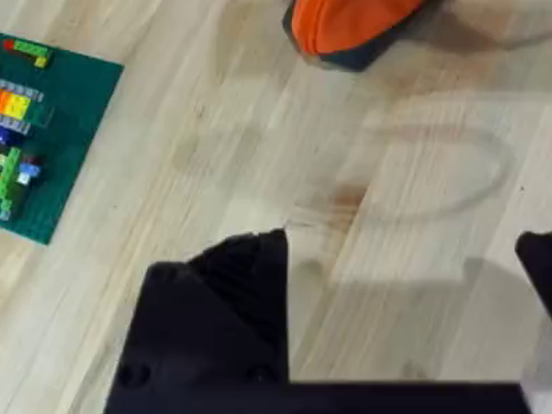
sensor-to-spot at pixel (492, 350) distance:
33 centimetres
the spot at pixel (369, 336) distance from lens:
34 centimetres
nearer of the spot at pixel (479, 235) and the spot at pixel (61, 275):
the spot at pixel (479, 235)
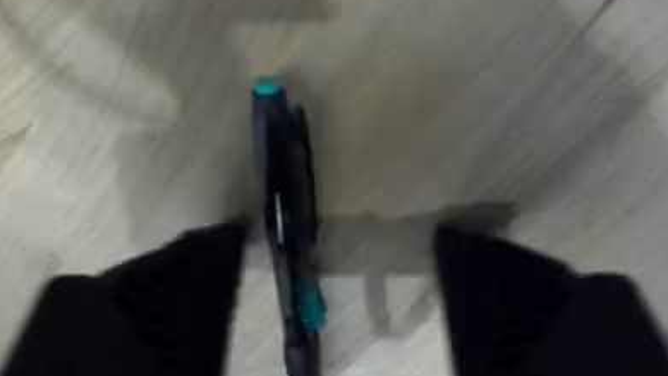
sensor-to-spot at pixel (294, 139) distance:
18 centimetres
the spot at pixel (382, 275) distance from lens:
22 centimetres
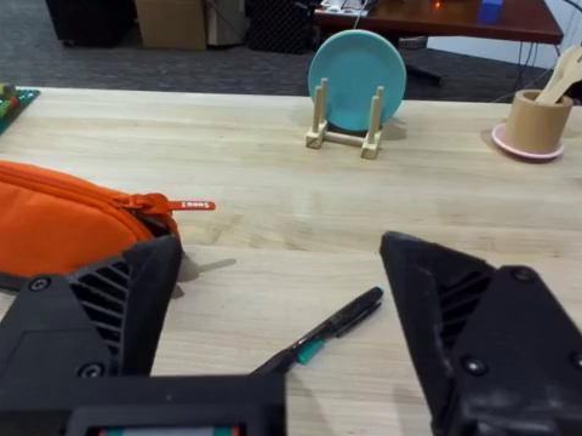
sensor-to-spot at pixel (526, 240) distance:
42 centimetres
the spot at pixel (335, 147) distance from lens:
54 centimetres
